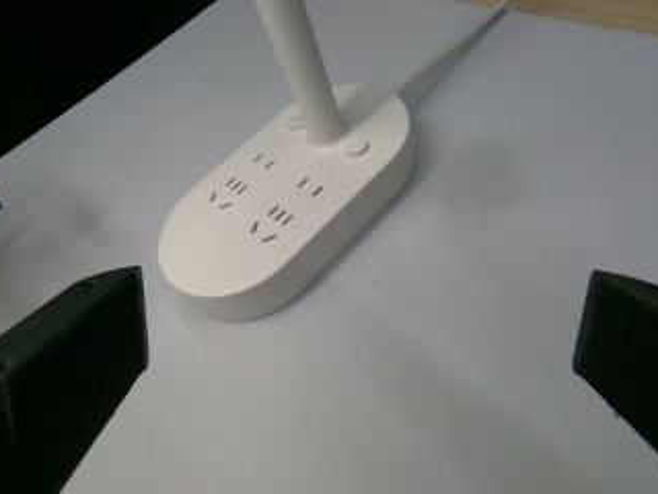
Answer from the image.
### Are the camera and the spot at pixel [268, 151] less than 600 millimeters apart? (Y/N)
Y

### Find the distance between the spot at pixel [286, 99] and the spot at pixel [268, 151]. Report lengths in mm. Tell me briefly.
approx 99 millimeters

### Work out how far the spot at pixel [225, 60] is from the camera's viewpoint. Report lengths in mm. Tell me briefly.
434 millimeters, roughly.

